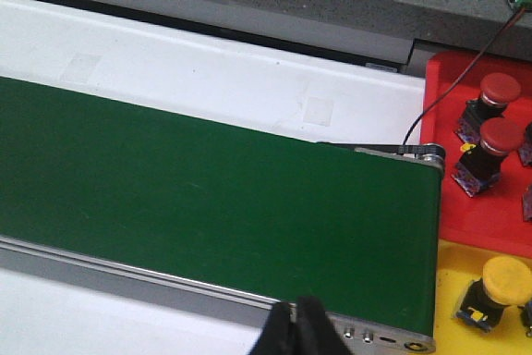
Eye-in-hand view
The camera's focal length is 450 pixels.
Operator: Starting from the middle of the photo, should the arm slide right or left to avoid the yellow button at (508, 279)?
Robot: Left.
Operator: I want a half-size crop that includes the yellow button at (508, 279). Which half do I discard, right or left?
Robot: Left.
